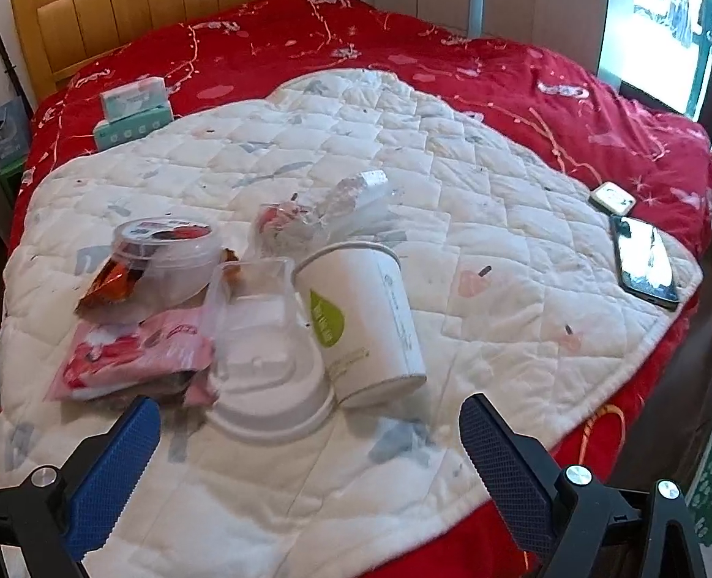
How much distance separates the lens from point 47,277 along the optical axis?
0.916ft

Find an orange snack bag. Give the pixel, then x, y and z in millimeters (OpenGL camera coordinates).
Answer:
(112, 284), at (-173, 4, -228)

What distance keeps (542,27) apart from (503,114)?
1269mm

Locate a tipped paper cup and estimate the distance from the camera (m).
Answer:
(362, 324), 0.200 m

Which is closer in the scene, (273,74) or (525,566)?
(525,566)

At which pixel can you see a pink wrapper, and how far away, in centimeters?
(135, 357), 20.8 centimeters

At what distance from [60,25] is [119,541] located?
6.325ft

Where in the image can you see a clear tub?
[166, 255]

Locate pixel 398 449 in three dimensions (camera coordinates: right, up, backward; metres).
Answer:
(0.028, -0.096, -0.211)

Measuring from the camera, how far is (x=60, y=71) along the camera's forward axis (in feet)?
3.568

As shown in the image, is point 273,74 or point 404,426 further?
point 273,74

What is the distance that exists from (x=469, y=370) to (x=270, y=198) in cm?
27.5

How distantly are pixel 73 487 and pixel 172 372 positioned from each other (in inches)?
6.00

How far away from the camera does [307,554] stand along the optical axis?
0.520ft

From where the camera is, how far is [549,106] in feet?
2.390

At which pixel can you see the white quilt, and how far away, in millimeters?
(461, 219), 372 millimeters

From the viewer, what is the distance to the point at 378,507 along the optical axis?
7.01 inches

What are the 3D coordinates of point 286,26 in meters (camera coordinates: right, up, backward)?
(-0.257, 1.119, -1.299)

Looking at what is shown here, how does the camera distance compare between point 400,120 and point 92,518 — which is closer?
point 92,518

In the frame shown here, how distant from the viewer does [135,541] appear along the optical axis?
0.145m

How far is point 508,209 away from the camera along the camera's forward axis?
39.4 centimetres

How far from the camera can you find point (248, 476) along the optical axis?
188mm
